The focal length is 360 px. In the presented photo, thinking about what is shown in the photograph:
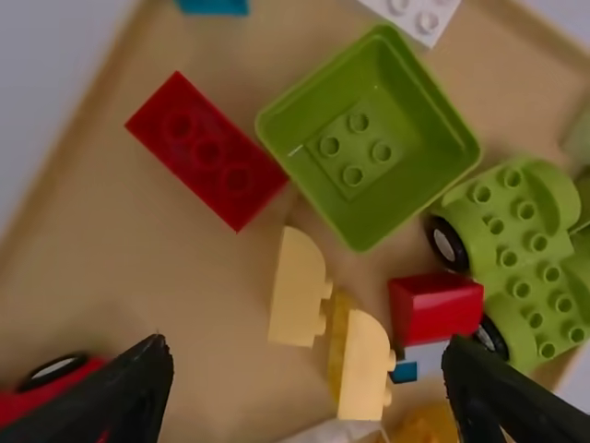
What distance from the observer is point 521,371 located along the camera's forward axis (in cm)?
16.8

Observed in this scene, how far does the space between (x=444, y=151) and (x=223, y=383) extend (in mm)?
153

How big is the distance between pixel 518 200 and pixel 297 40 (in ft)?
0.419

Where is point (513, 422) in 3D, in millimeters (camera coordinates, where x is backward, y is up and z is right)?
(-65, -36, 38)

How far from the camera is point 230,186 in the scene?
15.7cm

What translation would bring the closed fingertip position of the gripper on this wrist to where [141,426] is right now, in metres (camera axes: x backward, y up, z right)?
(0.014, -0.011, -0.037)

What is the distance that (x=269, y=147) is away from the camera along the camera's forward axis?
0.131 m

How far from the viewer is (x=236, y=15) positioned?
171mm

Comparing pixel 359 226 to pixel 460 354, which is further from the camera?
pixel 359 226

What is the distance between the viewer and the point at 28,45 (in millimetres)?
167

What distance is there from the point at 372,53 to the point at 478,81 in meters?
0.073

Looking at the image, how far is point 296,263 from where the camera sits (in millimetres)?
150

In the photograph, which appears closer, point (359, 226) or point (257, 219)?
point (359, 226)

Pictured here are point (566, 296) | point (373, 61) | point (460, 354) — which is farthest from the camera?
point (566, 296)

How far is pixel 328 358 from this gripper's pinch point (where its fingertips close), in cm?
9.3

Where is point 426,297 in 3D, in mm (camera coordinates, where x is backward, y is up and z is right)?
(-155, -31, 53)

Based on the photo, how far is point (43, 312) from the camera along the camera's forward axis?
174mm

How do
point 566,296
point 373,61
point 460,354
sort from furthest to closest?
point 566,296 > point 373,61 > point 460,354

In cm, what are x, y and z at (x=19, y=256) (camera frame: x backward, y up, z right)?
(-17.1, -1.5, -13.6)

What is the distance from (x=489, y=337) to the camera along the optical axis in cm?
16.6

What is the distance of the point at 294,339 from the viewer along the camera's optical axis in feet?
0.495

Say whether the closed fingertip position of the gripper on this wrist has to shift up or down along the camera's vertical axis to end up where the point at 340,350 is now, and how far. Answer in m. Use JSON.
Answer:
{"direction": "down", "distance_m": 0.021}

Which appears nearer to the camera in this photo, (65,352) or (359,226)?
(359,226)

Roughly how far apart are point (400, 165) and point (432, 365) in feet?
0.319

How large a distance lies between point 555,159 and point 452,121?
3.50 inches

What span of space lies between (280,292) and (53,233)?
11.5 centimetres

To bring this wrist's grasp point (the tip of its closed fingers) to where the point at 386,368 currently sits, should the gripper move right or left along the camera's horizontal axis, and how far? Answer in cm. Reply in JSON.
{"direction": "right", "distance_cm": 3.6}
